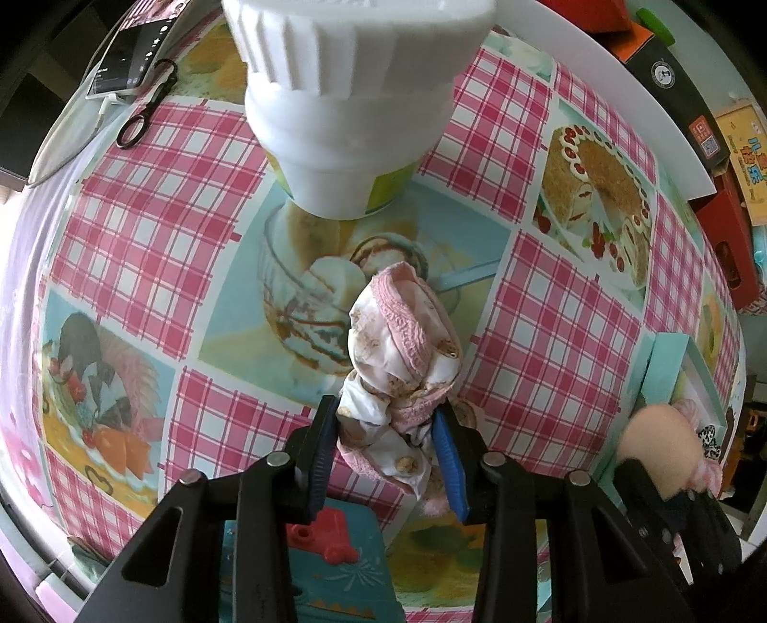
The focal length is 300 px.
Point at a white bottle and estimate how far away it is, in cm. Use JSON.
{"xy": [350, 91], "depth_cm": 3.8}
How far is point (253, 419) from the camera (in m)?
0.118
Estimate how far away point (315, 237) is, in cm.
12.0
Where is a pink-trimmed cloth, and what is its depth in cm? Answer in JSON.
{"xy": [403, 340], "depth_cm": 9.9}
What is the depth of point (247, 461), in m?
0.118
